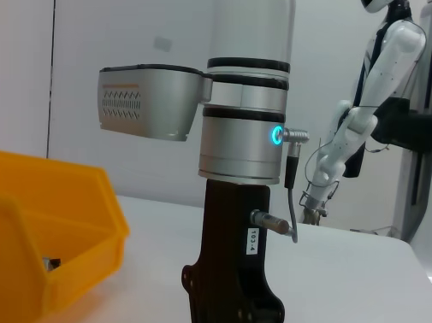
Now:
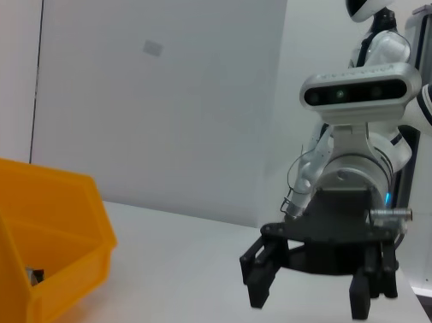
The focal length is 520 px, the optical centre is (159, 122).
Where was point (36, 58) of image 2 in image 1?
[49, 57]
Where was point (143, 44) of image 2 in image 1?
[153, 40]
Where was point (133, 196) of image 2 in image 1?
[148, 190]
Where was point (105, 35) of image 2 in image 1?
[116, 33]
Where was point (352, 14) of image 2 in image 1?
[366, 5]
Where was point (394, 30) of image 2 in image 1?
[409, 19]
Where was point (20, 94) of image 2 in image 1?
[35, 93]
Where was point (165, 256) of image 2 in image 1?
[179, 246]
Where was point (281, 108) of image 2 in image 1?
[297, 102]
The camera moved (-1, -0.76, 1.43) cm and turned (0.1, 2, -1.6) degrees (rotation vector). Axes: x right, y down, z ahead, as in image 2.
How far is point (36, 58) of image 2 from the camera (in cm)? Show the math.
Same point in image 1: (49, 57)
Lens distortion: small
With the camera's turn undone = (49, 57) rotated by (-0.1, -2, 1.6) degrees = (32, 54)
Shift in x = 32 - 36 = -4 px, too small to triangulate
Depth by eye ≈ 87.9 cm
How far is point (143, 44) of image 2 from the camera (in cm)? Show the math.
Same point in image 1: (153, 40)
Lens distortion: small
With the camera's turn undone = (153, 40) rotated by (-0.1, -2, 1.6) degrees = (137, 40)
Shift in x = 137 - 143 = -6 px, too small to triangulate
Depth by eye ≈ 84.7 cm
